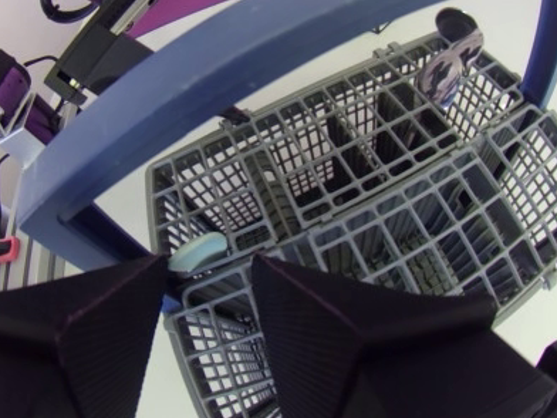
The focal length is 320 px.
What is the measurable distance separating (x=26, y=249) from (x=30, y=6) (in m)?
1.28

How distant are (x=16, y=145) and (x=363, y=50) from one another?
43.1 cm

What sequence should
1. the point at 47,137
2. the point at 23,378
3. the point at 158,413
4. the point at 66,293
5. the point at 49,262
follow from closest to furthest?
the point at 23,378
the point at 66,293
the point at 158,413
the point at 49,262
the point at 47,137

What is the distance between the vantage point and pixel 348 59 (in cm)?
33.4

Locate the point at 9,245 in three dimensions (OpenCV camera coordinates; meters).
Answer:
(-0.286, 0.049, 0.260)

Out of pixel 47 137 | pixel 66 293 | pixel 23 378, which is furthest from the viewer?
pixel 47 137

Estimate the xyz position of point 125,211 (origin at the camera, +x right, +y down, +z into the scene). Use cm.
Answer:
(-15.6, 0.4, 30.8)

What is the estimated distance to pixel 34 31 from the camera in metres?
0.93

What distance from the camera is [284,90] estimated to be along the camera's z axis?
1.092 ft

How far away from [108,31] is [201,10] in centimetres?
42.2

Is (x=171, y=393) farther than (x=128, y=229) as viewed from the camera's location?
No

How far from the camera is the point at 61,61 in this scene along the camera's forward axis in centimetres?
11.7

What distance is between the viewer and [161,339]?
0.24 metres

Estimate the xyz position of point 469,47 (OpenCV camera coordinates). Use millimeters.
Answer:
(110, -82, 139)

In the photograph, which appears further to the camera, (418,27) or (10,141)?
(418,27)

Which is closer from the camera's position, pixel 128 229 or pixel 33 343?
pixel 33 343

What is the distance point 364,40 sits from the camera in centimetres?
34.0

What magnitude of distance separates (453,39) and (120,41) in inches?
7.09

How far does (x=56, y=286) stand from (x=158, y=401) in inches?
8.72

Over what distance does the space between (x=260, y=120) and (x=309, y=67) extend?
0.651 feet

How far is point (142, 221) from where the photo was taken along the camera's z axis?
299mm

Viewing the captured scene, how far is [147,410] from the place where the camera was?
21.7 cm

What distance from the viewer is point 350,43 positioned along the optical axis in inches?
13.45
